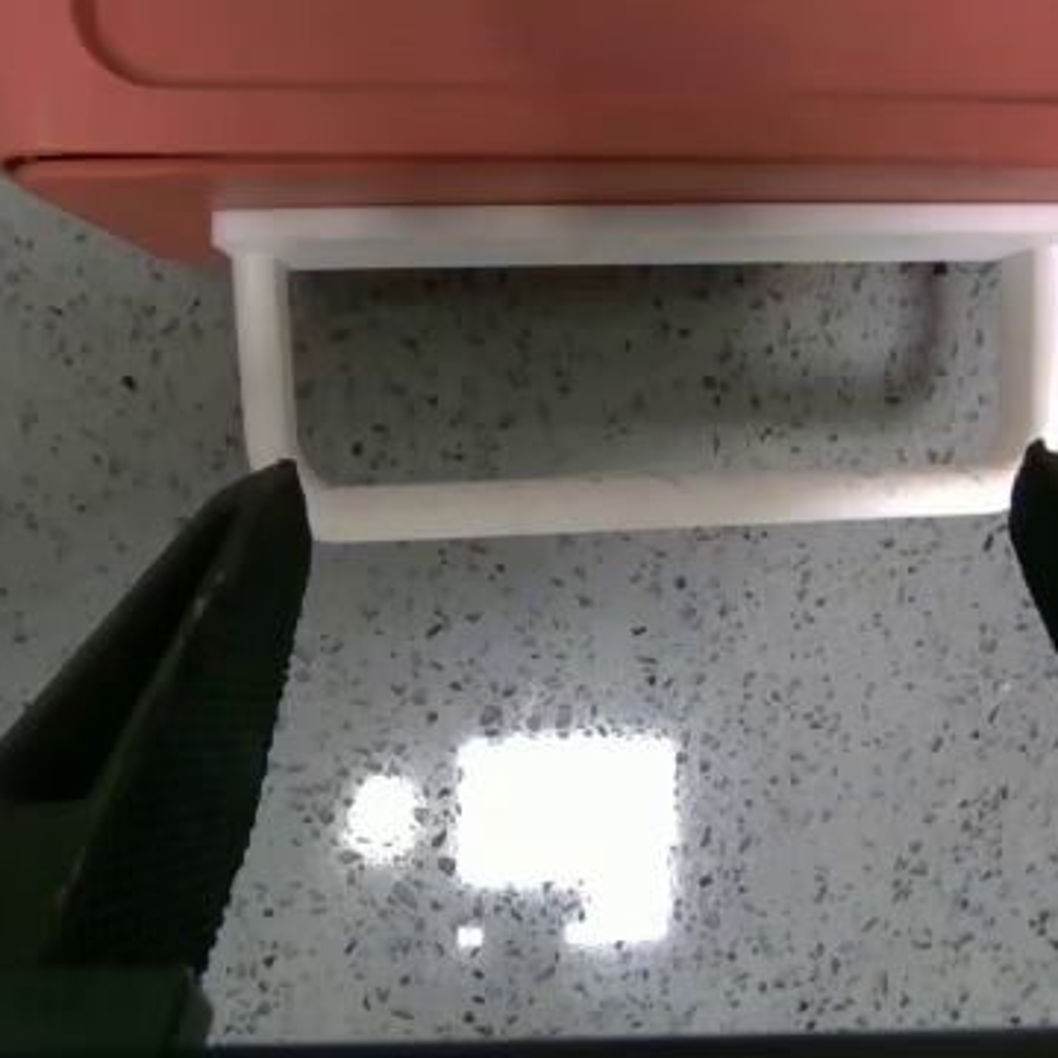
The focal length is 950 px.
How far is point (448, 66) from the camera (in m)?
0.127
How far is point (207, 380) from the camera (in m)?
0.199
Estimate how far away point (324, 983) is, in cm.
21.5
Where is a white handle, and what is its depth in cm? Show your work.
Location: (480, 236)
Opposite edges: (662, 209), (665, 526)
Apparent size = √((665 − 662)² + (526 − 209)²) = 317 px
Actual size ≈ 5.4 cm
Depth = focal length × actual size ÷ apparent size = 950 × 5.4 ÷ 317 = 16.2 cm
